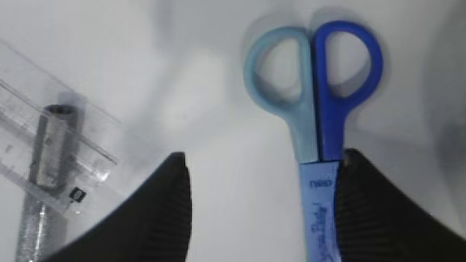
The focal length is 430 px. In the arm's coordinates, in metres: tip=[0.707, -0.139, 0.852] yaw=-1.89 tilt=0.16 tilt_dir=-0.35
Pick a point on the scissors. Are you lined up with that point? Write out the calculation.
Scissors: pixel (315, 99)
Where the gripper would land: (258, 107)
Error right in the picture ≈ 0.022 m
Error up in the picture ≈ 0.002 m
Picture right, in the arm's axes = (cos(yaw), sin(yaw)) = (cos(-1.89), sin(-1.89)) = (-0.314, -0.949)
Picture up, in the arm's axes = (-sin(yaw), cos(yaw)) = (0.949, -0.314)
Move = error right × picture right + error up × picture up = 0.022 × (-0.314, -0.949) + 0.002 × (0.949, -0.314) = (-0.005, -0.022) m
Goal = tip + move = (0.707, -0.139) + (-0.005, -0.022) = (0.702, -0.161) m
Distance to move = √((-0.005)² + (-0.022)²) = 0.023 m
Lined up (within 0.02 m)? 0.023 ≥ 0.02, so no
